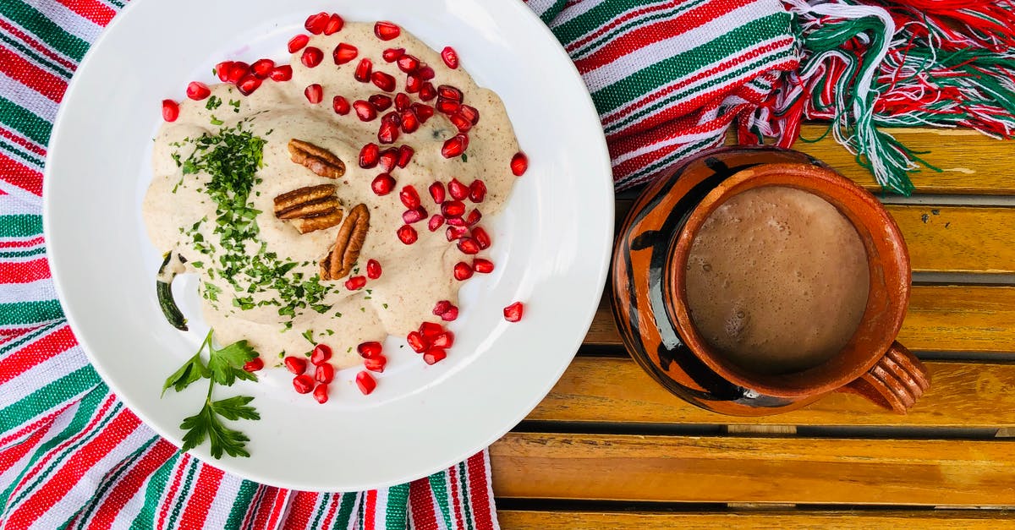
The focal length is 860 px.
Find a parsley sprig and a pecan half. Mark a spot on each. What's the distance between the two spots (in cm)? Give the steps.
Parsley sprig: pixel (222, 408), depth ≈ 40.2 cm
Pecan half: pixel (346, 245), depth ≈ 37.0 cm
Gap in the image plane ≈ 9.9 cm
Depth gap = 40.2 − 37.0 = 3.2 cm
Total distance = √(gap in the image plane² + depth gap²) = √(9.9² + 3.2²) = 10.4 cm
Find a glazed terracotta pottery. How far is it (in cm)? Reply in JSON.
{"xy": [685, 345], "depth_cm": 34.2}
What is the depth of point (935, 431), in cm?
45.8
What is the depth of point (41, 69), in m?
0.414
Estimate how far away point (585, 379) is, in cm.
44.1
